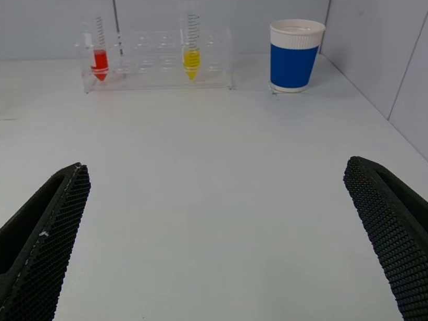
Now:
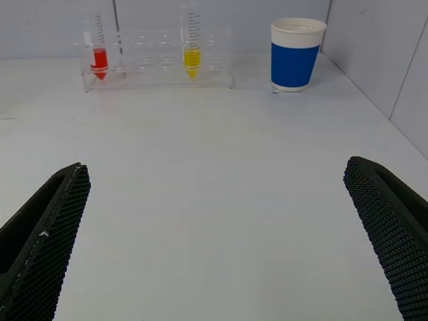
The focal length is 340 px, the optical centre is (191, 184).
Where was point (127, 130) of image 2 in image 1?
[127, 131]
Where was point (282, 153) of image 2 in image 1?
[281, 153]
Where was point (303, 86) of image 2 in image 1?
[302, 87]
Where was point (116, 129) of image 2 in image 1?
[116, 130]
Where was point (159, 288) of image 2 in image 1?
[158, 287]
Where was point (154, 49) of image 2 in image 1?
[154, 50]
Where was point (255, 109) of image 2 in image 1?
[255, 110]
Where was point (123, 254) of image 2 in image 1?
[123, 253]
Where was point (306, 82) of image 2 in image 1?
[305, 83]
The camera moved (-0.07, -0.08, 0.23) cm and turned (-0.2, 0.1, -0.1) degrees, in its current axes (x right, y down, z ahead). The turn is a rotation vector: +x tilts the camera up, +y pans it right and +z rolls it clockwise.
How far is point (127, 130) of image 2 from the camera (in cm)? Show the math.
In image 1: (127, 131)
Lens distortion: small
Without the rotation = (127, 131) rotated by (0.2, -0.1, 0.1) degrees = (126, 130)
Disparity in x = 126 - 127 = -1 px, too small to triangulate
Depth ~ 42.8 cm
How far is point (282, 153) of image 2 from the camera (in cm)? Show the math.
In image 1: (281, 153)
Lens distortion: small
Without the rotation = (281, 153) rotated by (0.2, -0.1, 0.1) degrees = (280, 152)
Disparity in x = 280 - 282 = -2 px, too small to triangulate
Depth ~ 37.8 cm
